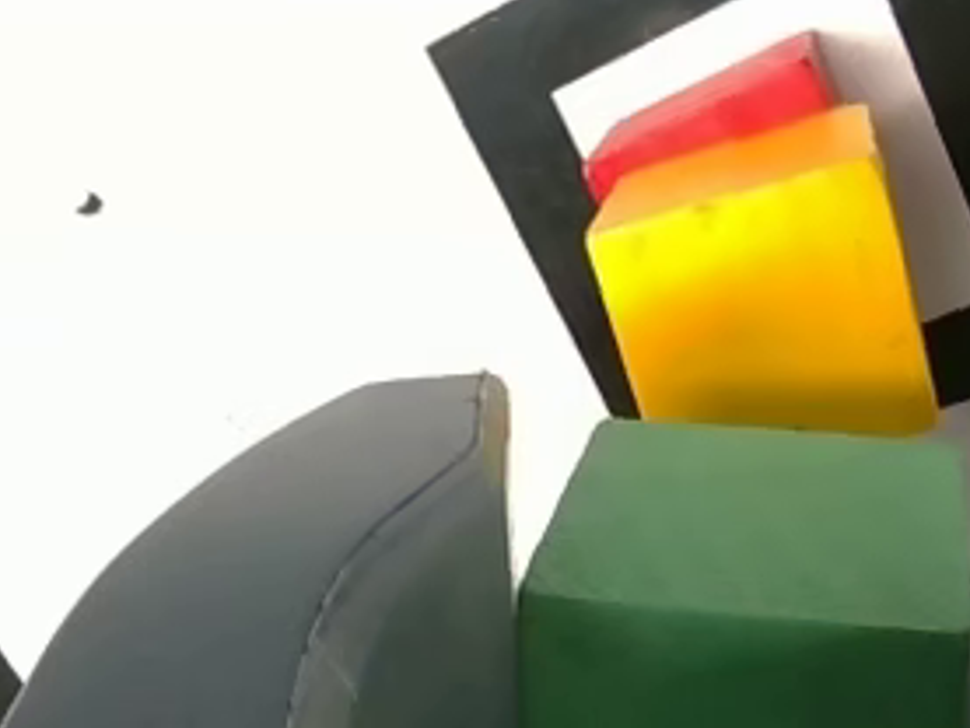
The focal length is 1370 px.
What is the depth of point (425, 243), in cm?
27.6
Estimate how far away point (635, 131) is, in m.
0.23
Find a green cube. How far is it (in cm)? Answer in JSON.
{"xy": [747, 593], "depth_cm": 11.9}
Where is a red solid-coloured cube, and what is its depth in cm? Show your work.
Location: (779, 85)
Edge pixels: (586, 167), (825, 67)
Span in the image = √((825 − 586)² + (167 − 67)²) = 259 px
Actual span ≈ 4.0 cm
Distance from the camera = focal length × actual span ÷ span in the image = 1370 × 4.0 ÷ 259 = 21.2 cm
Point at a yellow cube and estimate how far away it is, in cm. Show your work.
Location: (747, 260)
Edge pixels: (616, 333), (905, 263)
Span in the image = √((905 − 616)² + (333 − 263)²) = 297 px
Actual span ≈ 4.0 cm
Distance from the camera = focal length × actual span ÷ span in the image = 1370 × 4.0 ÷ 297 = 18.5 cm
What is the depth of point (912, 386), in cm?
18.7
